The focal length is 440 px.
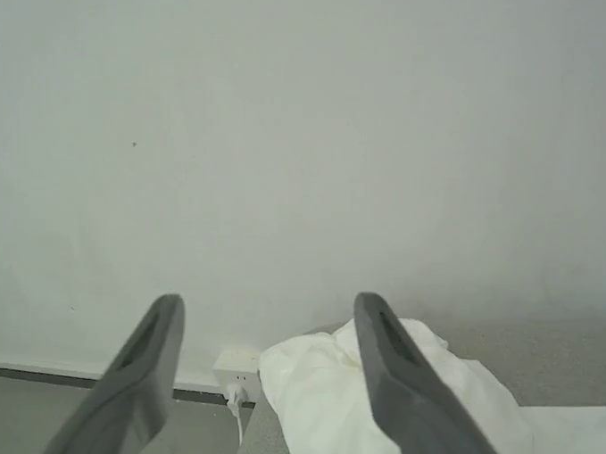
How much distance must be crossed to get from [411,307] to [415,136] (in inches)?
10.14

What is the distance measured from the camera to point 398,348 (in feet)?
0.30

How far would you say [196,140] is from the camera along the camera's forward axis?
0.56 m

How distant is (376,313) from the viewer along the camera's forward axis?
0.318 feet

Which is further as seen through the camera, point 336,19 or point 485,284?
point 485,284

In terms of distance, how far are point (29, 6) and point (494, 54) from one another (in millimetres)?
519

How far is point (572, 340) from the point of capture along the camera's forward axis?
0.43 m

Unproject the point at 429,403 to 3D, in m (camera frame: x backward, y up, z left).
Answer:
(-0.073, -0.030, -0.021)

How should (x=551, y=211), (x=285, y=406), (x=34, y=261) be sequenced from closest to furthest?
1. (x=285, y=406)
2. (x=551, y=211)
3. (x=34, y=261)

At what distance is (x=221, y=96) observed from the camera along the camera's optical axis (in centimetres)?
51.8

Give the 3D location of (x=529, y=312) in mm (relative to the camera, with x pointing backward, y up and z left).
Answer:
(-581, -114, -297)

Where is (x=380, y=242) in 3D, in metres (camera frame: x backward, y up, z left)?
(-0.580, -0.021, -0.100)

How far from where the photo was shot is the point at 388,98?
47.3 centimetres

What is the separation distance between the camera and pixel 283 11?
0.45 meters

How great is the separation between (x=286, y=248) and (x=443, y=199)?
22.3cm

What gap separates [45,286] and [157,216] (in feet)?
1.17

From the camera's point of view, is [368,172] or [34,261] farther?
[34,261]

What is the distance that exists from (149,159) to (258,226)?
173mm

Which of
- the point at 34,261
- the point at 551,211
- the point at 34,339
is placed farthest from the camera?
the point at 34,339

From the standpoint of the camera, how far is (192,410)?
2.980 feet

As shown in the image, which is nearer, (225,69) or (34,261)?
(225,69)

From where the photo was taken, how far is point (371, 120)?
492 mm

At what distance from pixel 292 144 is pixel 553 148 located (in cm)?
28.0
